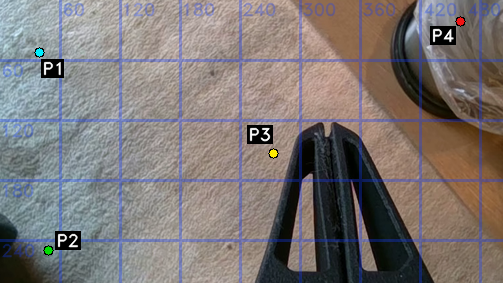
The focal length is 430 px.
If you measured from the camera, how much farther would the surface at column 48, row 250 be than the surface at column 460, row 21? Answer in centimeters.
21.4
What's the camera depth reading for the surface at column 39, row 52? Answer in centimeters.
76.2
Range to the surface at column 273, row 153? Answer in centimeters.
70.2
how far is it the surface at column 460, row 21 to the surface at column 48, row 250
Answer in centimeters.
66.3
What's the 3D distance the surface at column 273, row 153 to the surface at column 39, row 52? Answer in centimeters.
42.7
